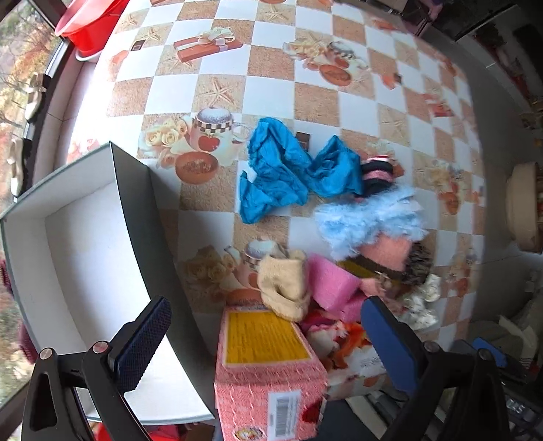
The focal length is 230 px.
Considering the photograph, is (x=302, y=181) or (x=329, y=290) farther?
(x=302, y=181)

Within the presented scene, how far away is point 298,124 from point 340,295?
0.210 metres

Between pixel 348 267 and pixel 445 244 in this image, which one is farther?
pixel 445 244

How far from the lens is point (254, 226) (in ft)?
0.871

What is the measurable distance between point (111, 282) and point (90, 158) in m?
0.164

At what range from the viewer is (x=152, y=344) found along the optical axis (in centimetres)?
7.9

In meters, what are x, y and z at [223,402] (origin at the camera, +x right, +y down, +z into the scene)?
(-0.031, 0.121, 0.113)

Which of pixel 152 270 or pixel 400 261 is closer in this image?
pixel 152 270

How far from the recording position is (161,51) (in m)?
0.240

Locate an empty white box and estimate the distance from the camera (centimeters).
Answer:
(76, 262), 22.2 centimeters

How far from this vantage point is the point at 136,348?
66 mm

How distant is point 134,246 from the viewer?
0.513 feet

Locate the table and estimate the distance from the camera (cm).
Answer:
[234, 49], 25.8 cm

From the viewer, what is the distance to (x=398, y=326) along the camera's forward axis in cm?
7.5

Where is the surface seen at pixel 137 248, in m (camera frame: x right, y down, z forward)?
(-0.109, 0.021, 0.161)

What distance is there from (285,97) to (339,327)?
0.947 ft

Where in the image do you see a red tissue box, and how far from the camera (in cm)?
(267, 372), 12.9 cm

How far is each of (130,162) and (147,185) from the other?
0.044m

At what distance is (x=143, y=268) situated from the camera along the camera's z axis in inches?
6.31

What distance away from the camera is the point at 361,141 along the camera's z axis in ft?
0.943
